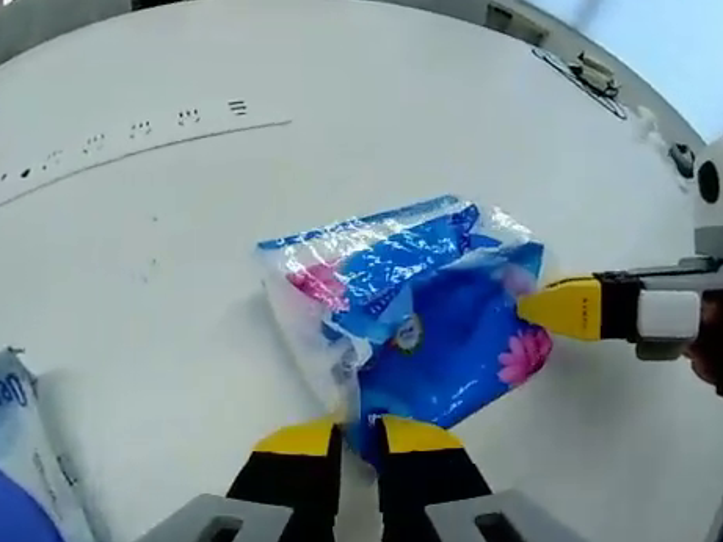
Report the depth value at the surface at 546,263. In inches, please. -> 8.8 inches or so.
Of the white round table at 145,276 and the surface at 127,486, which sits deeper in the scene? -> The white round table at 145,276, it's more distant.
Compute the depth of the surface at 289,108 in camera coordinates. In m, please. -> About 0.255 meters from the camera.
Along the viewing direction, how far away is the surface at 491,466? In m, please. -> Approximately 0.134 meters.
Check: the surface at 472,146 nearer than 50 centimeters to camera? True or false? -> True.
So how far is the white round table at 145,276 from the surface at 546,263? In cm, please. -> Around 26.4 centimeters, point to point.
